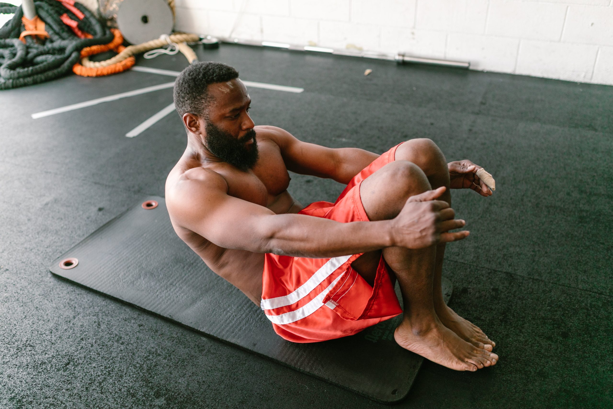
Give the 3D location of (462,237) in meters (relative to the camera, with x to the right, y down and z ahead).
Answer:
(0.38, 0.08, 1.12)

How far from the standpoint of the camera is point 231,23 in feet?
18.1

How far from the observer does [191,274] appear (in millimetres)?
2072

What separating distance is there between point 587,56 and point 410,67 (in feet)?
5.08

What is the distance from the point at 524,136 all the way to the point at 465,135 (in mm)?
400

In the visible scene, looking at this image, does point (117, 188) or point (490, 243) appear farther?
point (117, 188)

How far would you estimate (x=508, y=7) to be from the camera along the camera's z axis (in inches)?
164

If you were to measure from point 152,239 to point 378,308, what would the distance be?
1342mm

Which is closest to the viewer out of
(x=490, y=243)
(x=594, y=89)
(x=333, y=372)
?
(x=333, y=372)

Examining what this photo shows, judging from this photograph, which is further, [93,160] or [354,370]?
[93,160]

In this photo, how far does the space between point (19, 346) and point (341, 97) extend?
3.07 m

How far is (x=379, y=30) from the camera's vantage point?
480 cm

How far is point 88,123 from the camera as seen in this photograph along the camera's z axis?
3738 mm

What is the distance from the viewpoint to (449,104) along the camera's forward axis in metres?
3.83

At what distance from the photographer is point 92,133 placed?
3.56 meters

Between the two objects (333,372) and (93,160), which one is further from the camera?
(93,160)

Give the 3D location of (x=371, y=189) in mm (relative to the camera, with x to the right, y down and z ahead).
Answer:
(181, -41, 1303)

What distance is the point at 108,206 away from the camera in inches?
105

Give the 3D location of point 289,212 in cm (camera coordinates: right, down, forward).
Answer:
(-7, 3, 181)

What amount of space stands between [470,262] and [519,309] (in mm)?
332

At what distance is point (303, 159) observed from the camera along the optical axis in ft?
5.98

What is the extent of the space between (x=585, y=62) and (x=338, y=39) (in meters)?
2.39

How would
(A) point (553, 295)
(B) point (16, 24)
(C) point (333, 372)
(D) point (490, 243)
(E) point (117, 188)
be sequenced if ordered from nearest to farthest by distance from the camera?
(C) point (333, 372) < (A) point (553, 295) < (D) point (490, 243) < (E) point (117, 188) < (B) point (16, 24)
